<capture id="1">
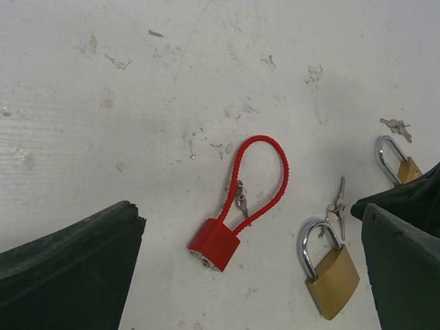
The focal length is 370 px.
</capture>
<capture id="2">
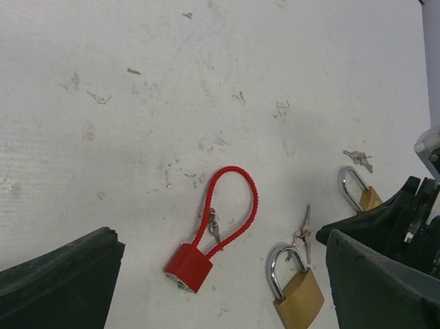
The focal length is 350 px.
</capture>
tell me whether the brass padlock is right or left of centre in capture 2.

right

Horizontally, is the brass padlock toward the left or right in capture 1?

right

